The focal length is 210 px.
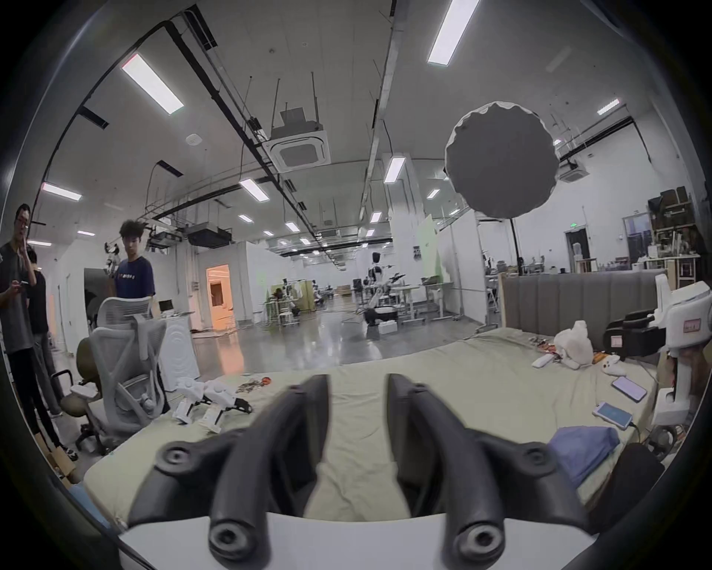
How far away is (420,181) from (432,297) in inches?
174.17

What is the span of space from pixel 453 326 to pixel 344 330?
223.8cm

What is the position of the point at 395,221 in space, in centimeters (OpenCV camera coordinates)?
(121.5, -199.1, 628.3)

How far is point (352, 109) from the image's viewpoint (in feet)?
13.21

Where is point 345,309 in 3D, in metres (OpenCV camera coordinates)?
(-0.369, 0.816, 6.990)

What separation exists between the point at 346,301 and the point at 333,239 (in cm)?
247.4

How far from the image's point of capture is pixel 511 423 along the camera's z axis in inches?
16.02

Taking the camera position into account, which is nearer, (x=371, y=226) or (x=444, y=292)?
(x=444, y=292)

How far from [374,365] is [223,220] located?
7881 mm

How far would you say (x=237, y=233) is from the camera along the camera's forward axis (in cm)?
708.0

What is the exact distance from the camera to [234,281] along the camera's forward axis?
650.4cm

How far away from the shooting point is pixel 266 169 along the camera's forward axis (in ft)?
12.48

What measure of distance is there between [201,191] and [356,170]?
17.866 ft

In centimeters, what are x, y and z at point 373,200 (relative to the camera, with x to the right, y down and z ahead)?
(64.1, -311.6, 728.5)

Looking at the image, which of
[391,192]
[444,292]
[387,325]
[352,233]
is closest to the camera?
[387,325]

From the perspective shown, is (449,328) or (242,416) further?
(449,328)

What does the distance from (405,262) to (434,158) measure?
4.11m

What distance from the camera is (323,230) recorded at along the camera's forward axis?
800.3 centimetres

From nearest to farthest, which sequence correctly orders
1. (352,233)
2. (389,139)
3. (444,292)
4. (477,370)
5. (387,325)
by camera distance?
(477,370) → (387,325) → (444,292) → (389,139) → (352,233)

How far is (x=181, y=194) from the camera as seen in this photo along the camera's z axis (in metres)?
5.27

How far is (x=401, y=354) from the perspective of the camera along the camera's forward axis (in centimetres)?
251.8

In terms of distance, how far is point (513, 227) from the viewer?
1.44m

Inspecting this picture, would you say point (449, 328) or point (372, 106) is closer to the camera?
point (449, 328)
